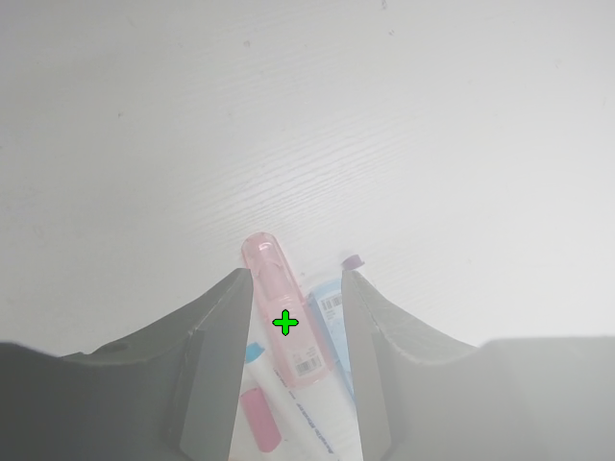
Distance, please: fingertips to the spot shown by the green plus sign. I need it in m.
The spot shown by the green plus sign is located 0.060m from the end effector's fingertips.
